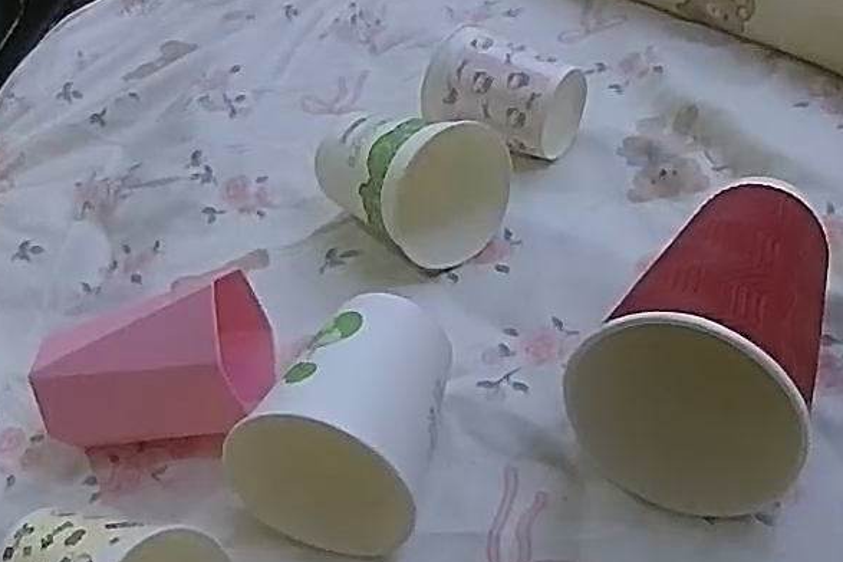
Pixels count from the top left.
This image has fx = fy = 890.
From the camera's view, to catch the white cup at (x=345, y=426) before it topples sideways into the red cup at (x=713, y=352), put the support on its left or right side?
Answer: Right.
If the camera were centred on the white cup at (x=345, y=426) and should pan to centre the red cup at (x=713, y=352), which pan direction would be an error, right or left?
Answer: Left.
